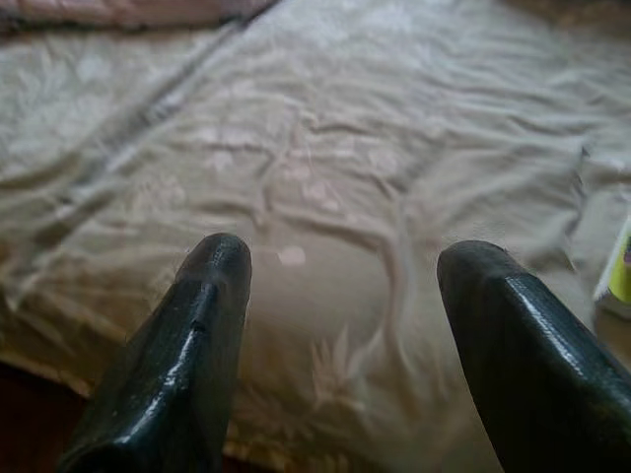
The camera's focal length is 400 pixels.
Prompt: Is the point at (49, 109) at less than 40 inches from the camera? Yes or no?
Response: Yes.

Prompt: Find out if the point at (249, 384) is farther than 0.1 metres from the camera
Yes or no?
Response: Yes.

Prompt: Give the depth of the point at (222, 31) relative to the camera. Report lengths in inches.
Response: Approx. 22.4 inches.

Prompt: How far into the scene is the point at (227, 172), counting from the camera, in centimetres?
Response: Approx. 39.8 centimetres.

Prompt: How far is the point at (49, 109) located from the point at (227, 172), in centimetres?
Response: Approx. 23.9 centimetres.

